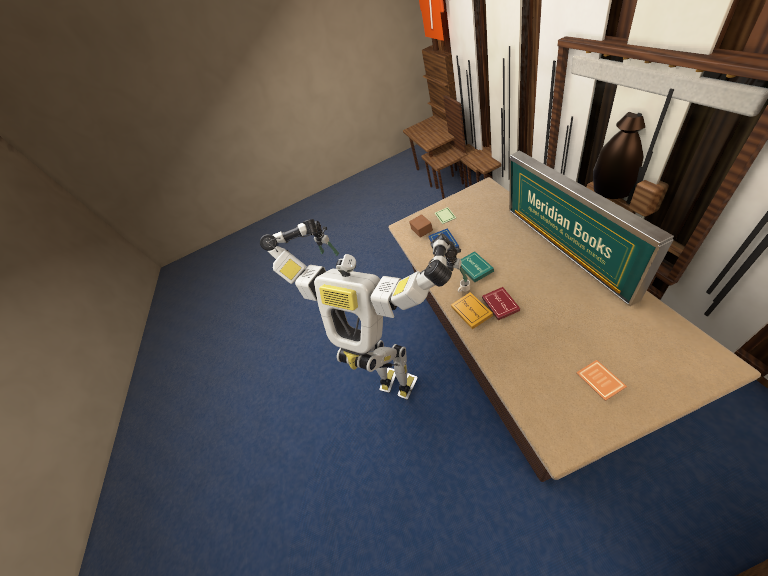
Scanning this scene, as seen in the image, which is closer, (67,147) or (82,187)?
(67,147)

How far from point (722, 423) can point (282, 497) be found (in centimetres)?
317.3

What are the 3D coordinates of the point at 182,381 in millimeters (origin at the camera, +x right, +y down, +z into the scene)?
(-2367, 1098, 3646)

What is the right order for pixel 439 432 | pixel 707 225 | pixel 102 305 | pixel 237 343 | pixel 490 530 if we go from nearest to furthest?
pixel 707 225
pixel 490 530
pixel 439 432
pixel 237 343
pixel 102 305

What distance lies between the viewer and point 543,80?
98.87 inches

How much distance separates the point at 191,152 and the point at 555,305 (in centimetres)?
512.9

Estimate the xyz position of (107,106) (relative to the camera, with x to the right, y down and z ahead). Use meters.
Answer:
(-3.492, -2.292, 3.920)

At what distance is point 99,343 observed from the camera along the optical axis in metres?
3.75

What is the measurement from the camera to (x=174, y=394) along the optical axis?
139.97 inches

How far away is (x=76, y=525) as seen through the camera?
274.6cm

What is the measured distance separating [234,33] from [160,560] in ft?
18.16

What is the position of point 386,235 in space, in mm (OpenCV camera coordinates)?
(34, -716, 4234)

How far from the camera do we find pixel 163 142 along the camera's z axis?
435.2cm

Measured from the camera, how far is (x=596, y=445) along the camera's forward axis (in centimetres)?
139.5

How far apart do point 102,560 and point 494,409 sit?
11.574 feet

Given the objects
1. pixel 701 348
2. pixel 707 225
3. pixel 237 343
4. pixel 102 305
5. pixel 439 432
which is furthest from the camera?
pixel 102 305

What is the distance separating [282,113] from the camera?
4600 millimetres

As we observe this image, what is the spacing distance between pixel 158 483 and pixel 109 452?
0.87 meters

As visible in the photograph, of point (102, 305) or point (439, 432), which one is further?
point (102, 305)

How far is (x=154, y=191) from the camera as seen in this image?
4.71 m

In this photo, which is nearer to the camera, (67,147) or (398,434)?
(398,434)

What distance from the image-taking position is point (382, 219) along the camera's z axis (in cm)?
449.0

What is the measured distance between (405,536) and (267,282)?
11.029 feet
